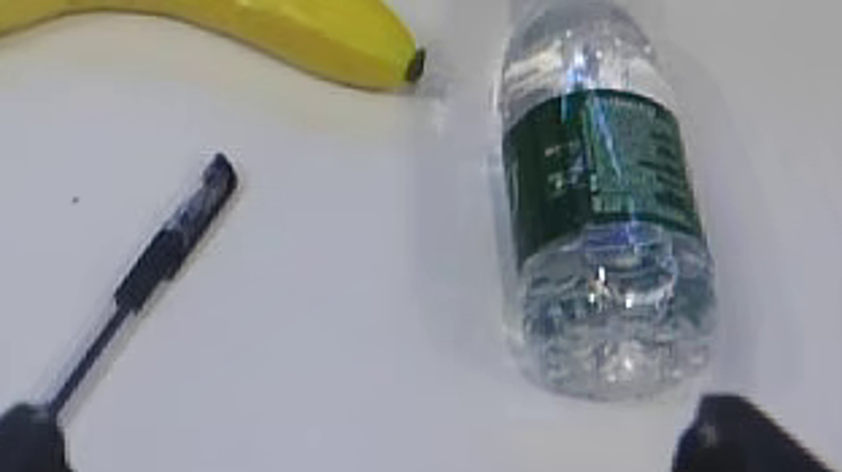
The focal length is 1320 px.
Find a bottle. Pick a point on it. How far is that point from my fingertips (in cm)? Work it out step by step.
Where the fingertips would meet: pixel (363, 436), depth ≈ 12.1 cm
Bottle: pixel (616, 265), depth ≈ 39.0 cm
Forward = object depth - fingertip depth = 39.0 - 12.1 = 26.9 cm
Right of the fingertips ≈ 7.2 cm
Down from the fingertips ≈ 0.6 cm
Distance = sqrt(forward^2 + right^2 + down^2) = sqrt(26.9^2 + 7.2^2 + 0.6^2) = 27.9 cm
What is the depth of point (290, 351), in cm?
43.5
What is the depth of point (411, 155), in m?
0.486
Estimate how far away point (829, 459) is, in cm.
41.0
